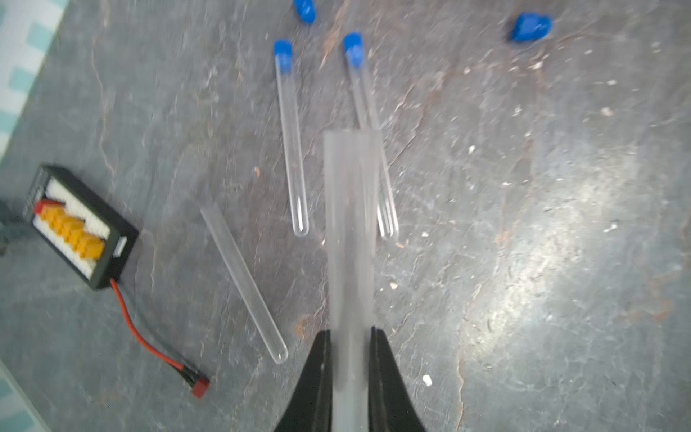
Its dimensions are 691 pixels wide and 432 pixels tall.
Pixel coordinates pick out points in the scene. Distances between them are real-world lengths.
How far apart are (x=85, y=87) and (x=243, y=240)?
27.3 centimetres

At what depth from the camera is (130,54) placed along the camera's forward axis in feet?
0.889

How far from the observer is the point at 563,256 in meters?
0.170

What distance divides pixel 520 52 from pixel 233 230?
0.278 metres

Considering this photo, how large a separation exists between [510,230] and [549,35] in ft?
0.450

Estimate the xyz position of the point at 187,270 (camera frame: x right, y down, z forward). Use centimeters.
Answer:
(-16.5, 5.8, 24.5)

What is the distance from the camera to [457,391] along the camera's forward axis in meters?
0.184

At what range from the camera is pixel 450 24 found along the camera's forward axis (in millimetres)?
192

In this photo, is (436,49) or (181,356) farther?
(181,356)

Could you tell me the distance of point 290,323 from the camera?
21.7 cm

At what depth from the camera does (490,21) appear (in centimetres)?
18.6

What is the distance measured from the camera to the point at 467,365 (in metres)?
0.183

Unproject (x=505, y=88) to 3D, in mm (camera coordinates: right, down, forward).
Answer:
(117, -85, 182)

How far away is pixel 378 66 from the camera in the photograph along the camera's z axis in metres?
0.205

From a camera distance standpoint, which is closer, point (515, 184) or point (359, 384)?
point (359, 384)

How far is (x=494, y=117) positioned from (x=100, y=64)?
1.390 ft

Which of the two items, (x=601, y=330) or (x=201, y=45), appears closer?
(x=601, y=330)

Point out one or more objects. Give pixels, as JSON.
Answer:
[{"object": "bare test tube", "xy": [349, 231]}]
